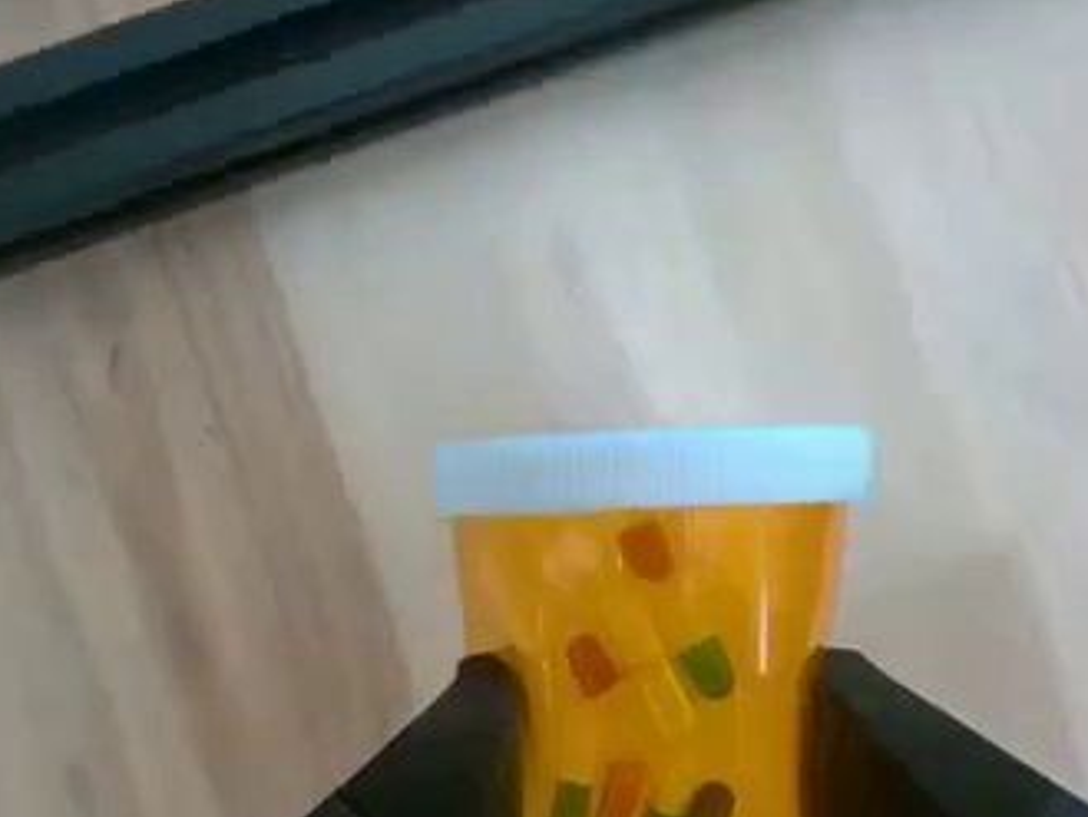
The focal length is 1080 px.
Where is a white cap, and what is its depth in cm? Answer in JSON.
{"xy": [765, 464], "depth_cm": 8.7}
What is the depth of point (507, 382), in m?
0.165
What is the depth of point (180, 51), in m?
0.141
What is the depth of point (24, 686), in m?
0.166
